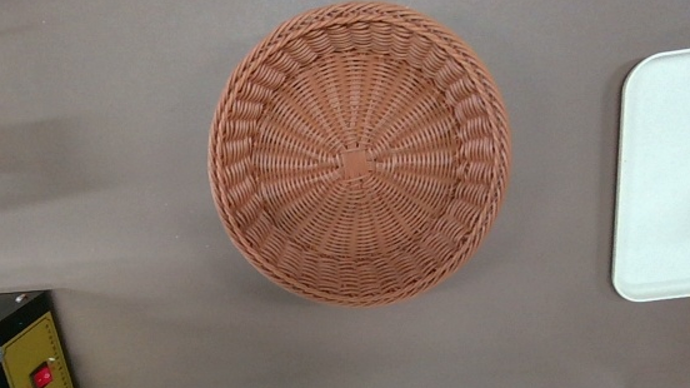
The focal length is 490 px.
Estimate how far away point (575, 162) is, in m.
0.52
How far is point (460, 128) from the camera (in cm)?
49.4
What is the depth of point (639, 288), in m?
0.56
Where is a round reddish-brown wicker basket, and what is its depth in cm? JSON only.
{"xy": [360, 134], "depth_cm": 50.1}
